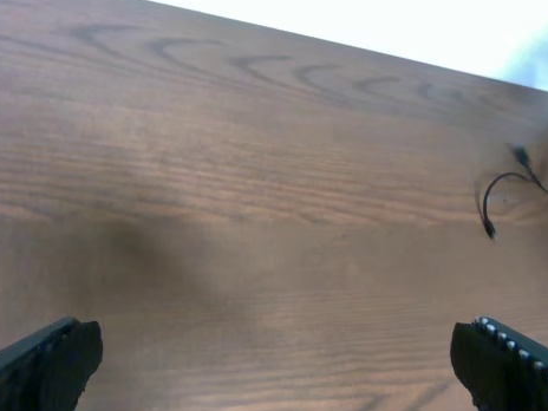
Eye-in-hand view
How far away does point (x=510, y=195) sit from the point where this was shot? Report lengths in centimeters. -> 59.4 cm
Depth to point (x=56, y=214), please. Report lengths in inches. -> 13.1 in
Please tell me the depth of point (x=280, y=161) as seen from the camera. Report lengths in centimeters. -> 45.7 cm
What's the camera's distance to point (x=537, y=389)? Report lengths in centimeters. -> 6.6 cm
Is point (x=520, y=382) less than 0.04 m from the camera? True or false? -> False
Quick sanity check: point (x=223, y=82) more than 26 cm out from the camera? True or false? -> True
